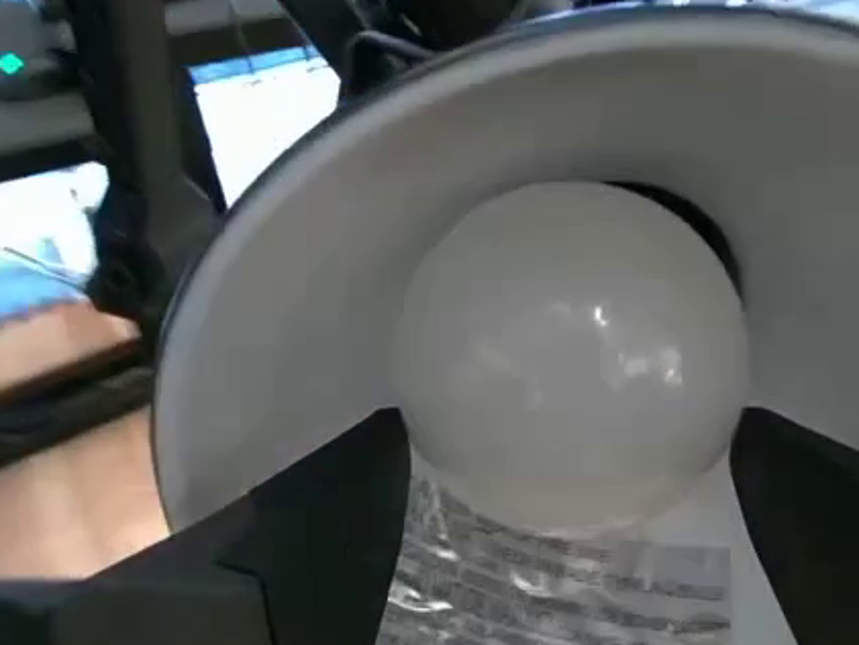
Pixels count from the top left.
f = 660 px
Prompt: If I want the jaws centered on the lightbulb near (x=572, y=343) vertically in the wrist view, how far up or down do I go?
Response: For the arm to point straight at the lightbulb near (x=572, y=343), its up/down shift in the gripper's own frame is 2.0cm up.

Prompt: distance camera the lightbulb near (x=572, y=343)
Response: The camera's distance to the lightbulb near (x=572, y=343) comes out to 9.5cm.

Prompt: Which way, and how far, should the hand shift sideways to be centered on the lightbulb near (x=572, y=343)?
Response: To be in line with the lightbulb near (x=572, y=343), the fingertips should slide 0.2cm to the left.

